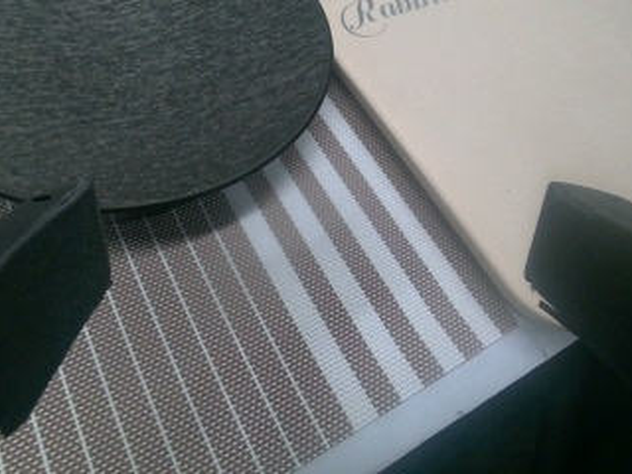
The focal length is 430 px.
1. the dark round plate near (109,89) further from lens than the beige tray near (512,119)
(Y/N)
N
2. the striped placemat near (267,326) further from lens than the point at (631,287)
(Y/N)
Y
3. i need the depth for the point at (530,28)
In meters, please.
0.29 meters
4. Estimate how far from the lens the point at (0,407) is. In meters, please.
0.06 meters
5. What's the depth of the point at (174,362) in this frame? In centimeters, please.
16 centimeters
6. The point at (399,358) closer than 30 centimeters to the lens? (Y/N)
Y
